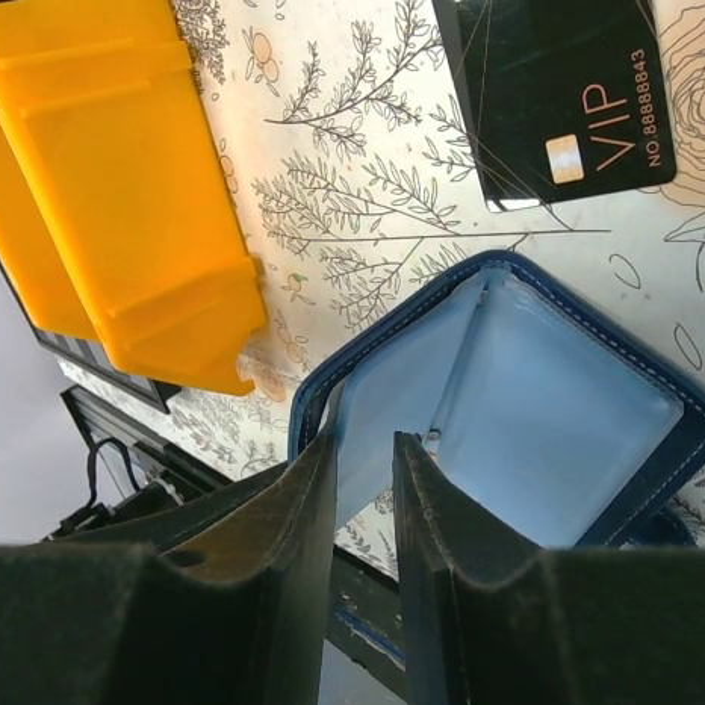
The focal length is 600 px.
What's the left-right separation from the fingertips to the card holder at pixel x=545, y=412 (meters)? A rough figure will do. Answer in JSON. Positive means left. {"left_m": -0.05}
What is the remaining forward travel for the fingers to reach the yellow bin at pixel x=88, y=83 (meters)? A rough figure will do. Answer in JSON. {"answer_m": 0.13}
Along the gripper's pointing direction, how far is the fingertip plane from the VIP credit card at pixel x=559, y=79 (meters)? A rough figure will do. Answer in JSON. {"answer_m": 0.06}
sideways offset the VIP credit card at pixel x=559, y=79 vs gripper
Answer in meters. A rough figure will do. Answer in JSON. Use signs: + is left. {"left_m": -0.05}
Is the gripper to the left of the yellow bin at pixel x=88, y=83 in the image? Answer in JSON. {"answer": false}
